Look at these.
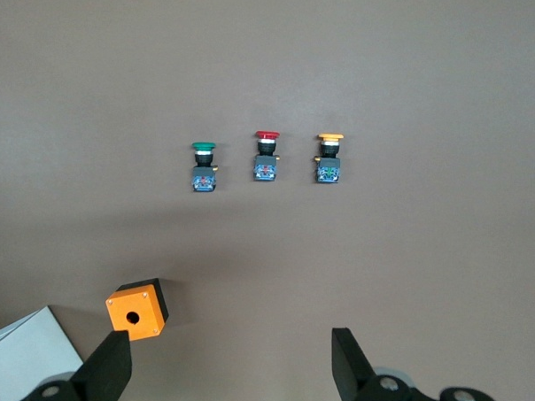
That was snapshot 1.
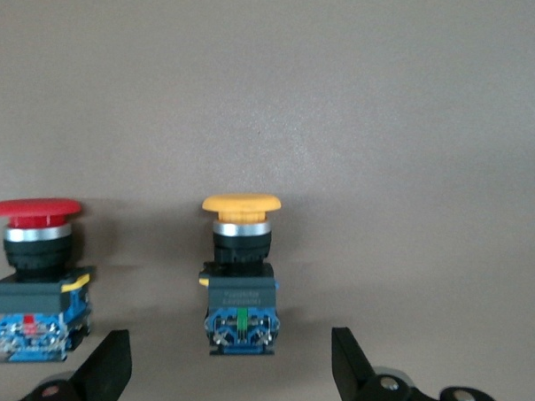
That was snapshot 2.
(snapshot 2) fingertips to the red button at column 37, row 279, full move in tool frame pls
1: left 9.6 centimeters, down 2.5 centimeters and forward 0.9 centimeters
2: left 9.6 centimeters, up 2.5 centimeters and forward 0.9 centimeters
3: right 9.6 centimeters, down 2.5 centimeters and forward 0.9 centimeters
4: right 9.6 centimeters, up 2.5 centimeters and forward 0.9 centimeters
2
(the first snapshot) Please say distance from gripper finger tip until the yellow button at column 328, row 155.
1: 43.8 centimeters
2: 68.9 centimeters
1
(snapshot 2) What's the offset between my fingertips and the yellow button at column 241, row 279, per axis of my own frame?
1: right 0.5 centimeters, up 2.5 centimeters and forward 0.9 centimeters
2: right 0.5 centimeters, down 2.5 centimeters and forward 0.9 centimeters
1
